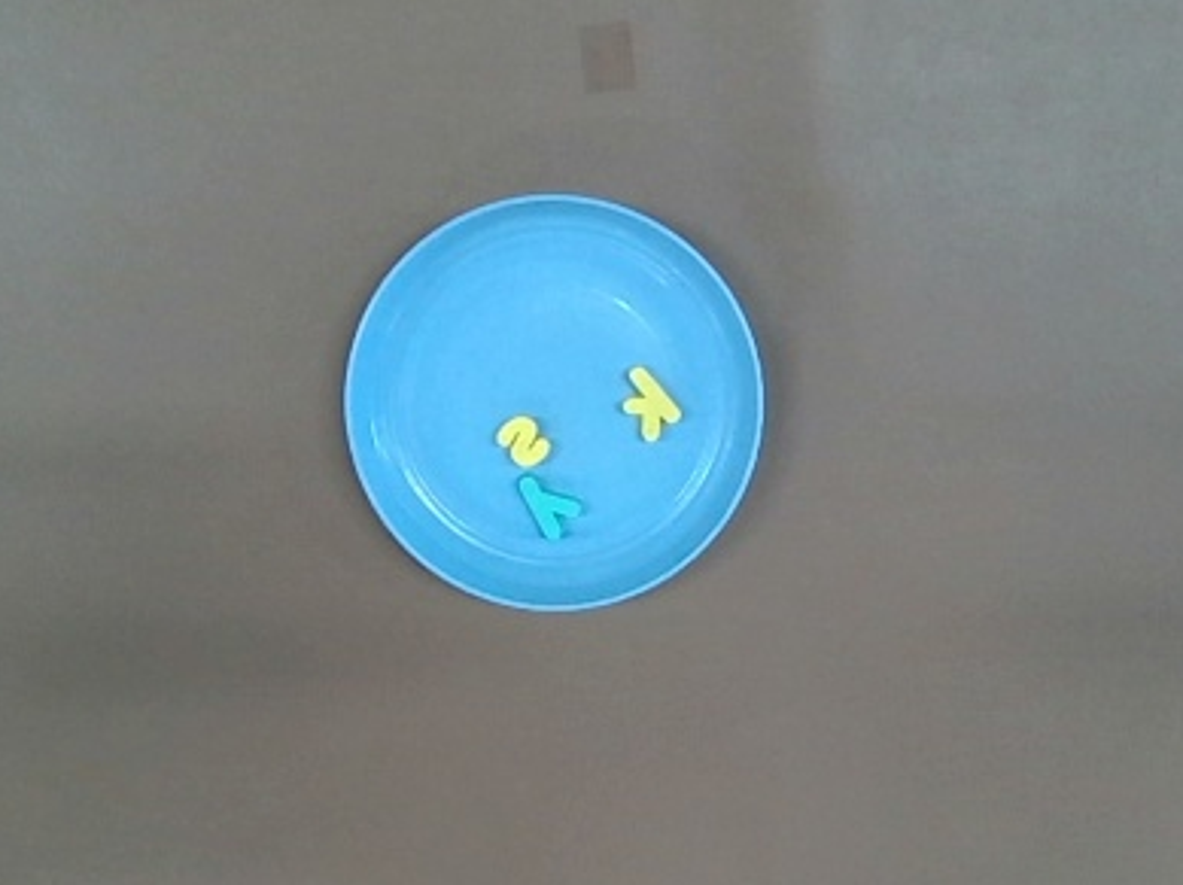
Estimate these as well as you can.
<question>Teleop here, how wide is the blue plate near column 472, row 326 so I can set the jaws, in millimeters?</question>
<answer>approximately 201 millimetres</answer>
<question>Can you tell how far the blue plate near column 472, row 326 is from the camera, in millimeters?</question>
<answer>approximately 566 millimetres</answer>
